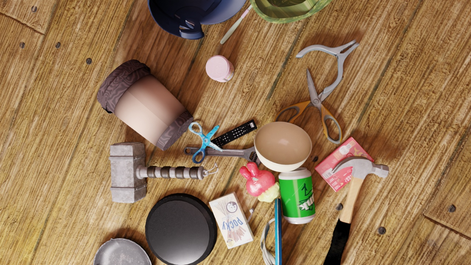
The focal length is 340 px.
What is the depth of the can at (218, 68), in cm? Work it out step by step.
Endpoints: (205, 68), (234, 68)
Real span ≈ 8.1 cm
Span in the image = 234 - 205 = 29 px
Depth = focal length * real span / span in the image = 340 * 8.1 / 29 = 95.0 cm
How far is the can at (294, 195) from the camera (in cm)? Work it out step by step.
Endpoints: (296, 169), (302, 224)
Real span ≈ 15.0 cm
Span in the image = sqrt((302 - 296)^2 + (224 - 169)^2) = 55 px
Depth = focal length * real span / span in the image = 340 * 15.0 / 55 = 92.7 cm
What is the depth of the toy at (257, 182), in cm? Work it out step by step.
Endpoints: (247, 163), (272, 201)
Real span ≈ 13.1 cm
Span in the image = sqrt((272 - 247)^2 + (201 - 163)^2) = 45 px
Depth = focal length * real span / span in the image = 340 * 13.1 / 45 = 99.0 cm
